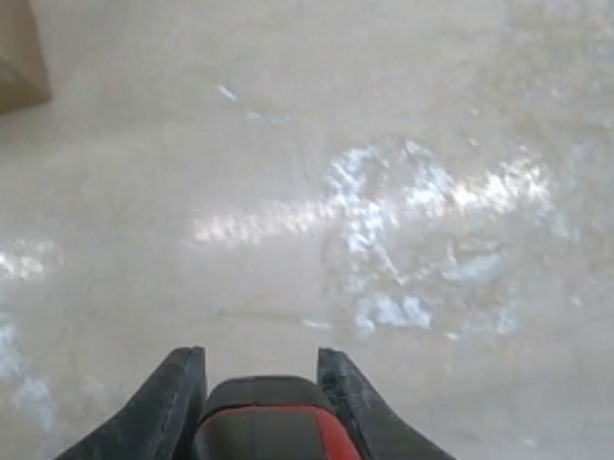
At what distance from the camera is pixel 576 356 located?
12.56 inches

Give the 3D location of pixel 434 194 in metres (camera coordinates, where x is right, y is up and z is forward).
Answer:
(0.050, 0.014, 0.325)

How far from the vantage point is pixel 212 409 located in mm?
110

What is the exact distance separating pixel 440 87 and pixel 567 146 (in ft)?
0.183

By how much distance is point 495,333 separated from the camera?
1.047 ft

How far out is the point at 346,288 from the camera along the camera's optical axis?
12.59 inches

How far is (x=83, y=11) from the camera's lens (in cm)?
33.0

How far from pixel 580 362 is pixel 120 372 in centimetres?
18.1

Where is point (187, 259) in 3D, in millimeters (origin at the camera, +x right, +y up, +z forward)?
(-47, -12, 319)

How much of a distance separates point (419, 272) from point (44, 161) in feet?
0.514

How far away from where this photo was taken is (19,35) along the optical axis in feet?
0.973

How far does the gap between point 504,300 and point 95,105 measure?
0.181 metres

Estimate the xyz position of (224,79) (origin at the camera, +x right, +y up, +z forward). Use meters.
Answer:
(-0.033, 0.061, 0.328)

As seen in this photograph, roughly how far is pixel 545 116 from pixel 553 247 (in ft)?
0.173

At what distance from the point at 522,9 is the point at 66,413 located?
0.244 meters

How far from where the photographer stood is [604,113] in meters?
0.330

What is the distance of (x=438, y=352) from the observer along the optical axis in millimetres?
318

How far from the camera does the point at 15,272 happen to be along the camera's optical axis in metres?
0.317
